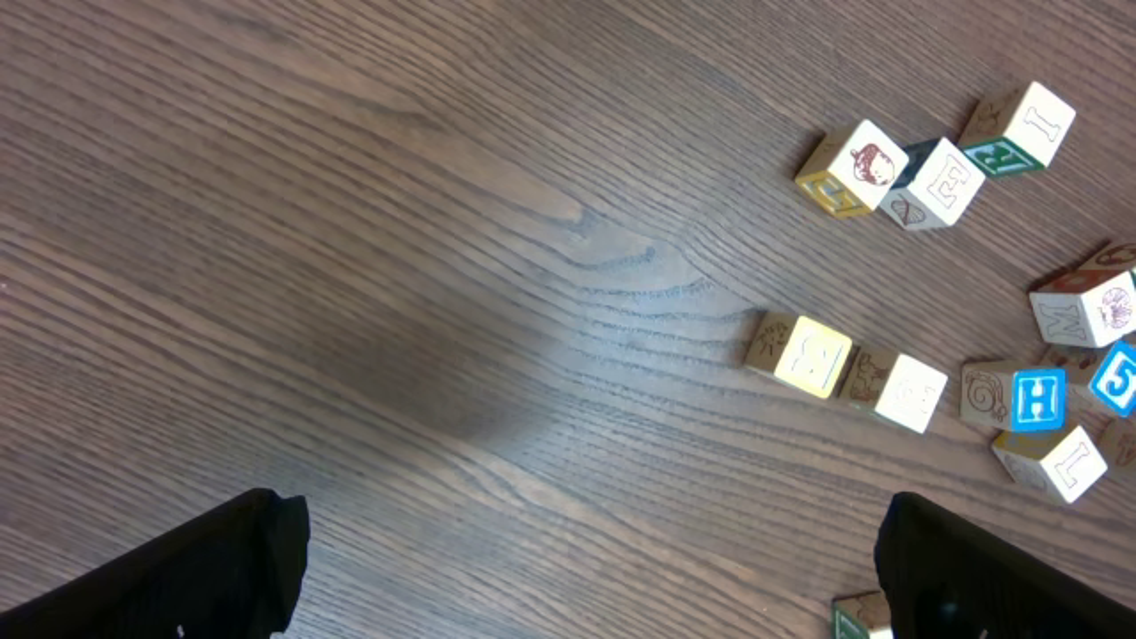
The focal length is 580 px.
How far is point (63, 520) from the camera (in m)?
0.24
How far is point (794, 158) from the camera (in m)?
0.29
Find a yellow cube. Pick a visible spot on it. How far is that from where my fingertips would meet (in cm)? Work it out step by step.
Where the fingertips would meet: at (564, 525), depth ~ 9.5 cm
Yellow cube: at (799, 352), depth ~ 26.1 cm
Forward = object depth - fingertip depth = 26.1 - 9.5 = 16.6 cm
Right of the fingertips ~ 10.5 cm
Down from the fingertips ~ -2.0 cm
Distance = sqrt(forward**2 + right**2 + down**2) = sqrt(16.6**2 + 10.5**2 + (-2.0)**2) = 19.7 cm
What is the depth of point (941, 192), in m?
0.27
